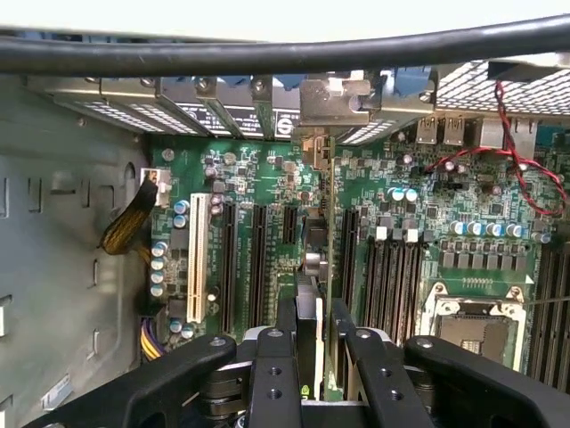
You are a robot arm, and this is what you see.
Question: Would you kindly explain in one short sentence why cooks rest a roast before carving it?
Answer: Resting helps the meat keep more of its juices when it is cut.

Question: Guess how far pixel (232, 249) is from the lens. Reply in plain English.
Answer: About 0.238 m.

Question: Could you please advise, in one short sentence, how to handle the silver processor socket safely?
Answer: Avoid touching its delicate contacts, and discharge any static first.

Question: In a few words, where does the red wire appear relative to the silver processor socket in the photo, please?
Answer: Above the socket

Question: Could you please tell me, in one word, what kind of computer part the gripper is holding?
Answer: Card

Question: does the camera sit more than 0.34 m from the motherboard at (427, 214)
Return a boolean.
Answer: False

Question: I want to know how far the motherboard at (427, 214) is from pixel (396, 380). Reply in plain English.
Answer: Around 0.180 m, point to point.

